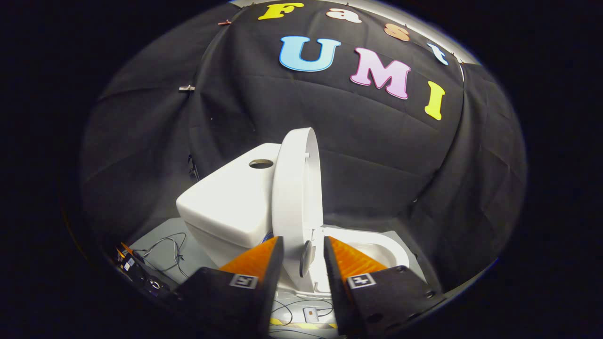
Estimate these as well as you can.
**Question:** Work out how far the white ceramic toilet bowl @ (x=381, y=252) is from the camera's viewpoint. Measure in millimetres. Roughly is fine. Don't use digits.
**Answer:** Five hundred twenty-five millimetres.

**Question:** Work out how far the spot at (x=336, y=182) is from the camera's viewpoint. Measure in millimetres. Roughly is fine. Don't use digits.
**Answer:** Nine hundred twenty millimetres.

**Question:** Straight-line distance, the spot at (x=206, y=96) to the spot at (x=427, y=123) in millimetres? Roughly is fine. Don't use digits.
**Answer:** One thousand three hundred seventy-nine millimetres.

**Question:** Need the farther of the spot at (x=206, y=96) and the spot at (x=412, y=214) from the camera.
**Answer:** The spot at (x=412, y=214).

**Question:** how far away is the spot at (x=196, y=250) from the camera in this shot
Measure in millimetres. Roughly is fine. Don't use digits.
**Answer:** Five hundred forty millimetres.

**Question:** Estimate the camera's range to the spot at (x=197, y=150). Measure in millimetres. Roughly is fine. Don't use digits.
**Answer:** Eight hundred forty-three millimetres.

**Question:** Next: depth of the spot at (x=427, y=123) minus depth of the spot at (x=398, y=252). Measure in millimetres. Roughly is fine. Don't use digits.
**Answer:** Two hundred fifteen millimetres.

